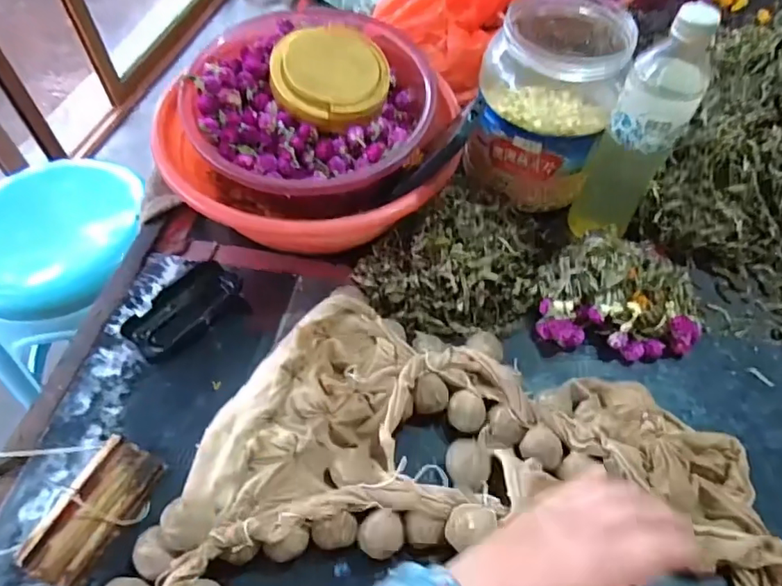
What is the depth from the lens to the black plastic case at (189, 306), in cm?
49.6
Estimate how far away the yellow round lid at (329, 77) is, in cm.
54.4
